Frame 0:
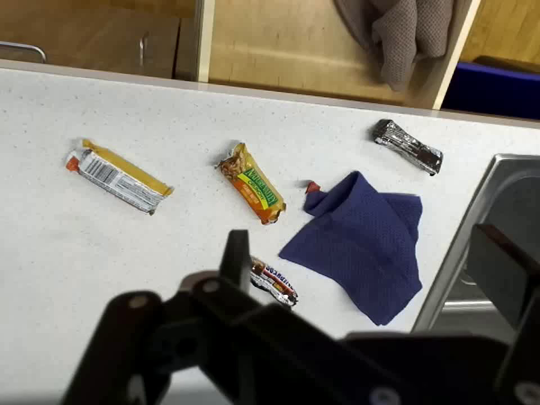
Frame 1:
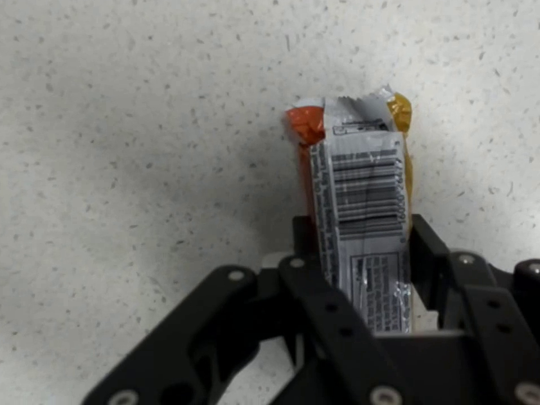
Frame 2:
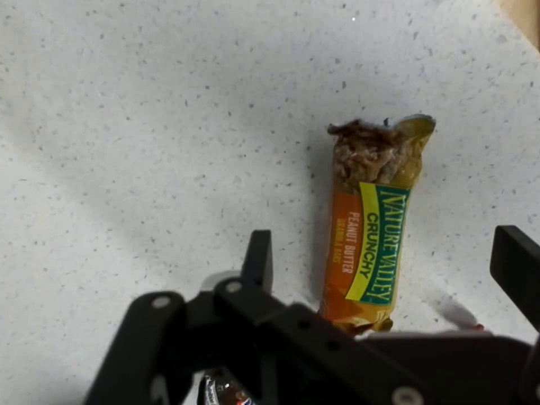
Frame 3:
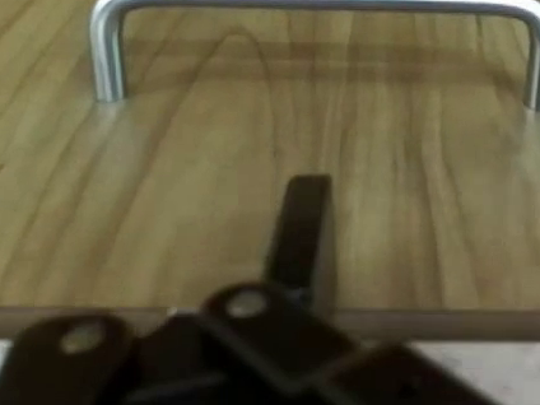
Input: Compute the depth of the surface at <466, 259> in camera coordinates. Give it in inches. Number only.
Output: 6.8
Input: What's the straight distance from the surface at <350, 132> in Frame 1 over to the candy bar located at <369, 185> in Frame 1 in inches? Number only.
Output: 0.9
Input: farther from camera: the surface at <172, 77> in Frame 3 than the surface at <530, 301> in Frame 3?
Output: yep
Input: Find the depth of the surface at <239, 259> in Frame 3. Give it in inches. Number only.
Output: 6.9
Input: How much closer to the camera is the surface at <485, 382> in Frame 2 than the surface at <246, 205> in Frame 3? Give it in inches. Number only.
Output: 4.4
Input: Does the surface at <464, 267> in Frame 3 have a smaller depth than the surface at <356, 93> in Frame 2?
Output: yep
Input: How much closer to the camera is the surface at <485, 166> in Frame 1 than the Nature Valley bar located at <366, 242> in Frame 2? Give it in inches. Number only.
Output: 1.3
